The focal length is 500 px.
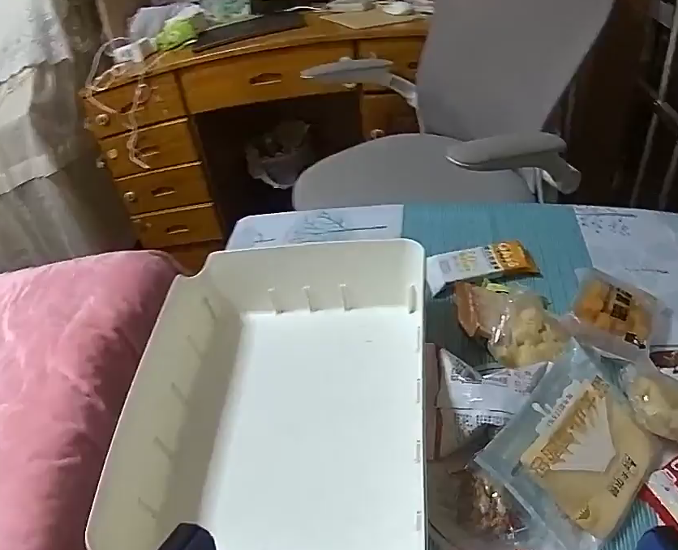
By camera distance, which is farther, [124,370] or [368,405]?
[124,370]

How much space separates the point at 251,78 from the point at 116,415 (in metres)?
0.942

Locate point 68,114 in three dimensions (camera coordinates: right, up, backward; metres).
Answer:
(-0.885, 0.565, -1.411)

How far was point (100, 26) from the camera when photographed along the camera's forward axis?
1.427m

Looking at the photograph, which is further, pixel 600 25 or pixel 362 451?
pixel 600 25

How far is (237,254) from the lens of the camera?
0.509 m

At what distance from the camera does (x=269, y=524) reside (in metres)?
0.373

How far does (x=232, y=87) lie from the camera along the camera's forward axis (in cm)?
131.9

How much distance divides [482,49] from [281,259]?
748mm

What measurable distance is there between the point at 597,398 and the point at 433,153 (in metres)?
0.898

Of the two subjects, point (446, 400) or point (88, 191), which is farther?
point (88, 191)

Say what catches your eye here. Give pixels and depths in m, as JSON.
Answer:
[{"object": "empty white plastic bin", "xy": [293, 423], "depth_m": 0.443}, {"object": "orange cracker pack", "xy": [618, 309], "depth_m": 0.429}, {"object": "grey office chair", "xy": [488, 107], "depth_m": 0.976}]

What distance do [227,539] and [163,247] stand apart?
4.924 ft

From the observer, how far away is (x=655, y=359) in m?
0.424

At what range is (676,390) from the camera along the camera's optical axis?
0.353 m

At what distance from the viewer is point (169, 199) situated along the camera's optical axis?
158.5cm

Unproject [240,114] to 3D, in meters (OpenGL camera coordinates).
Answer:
(-0.369, 0.596, -1.753)

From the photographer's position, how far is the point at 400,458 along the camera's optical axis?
1.304ft
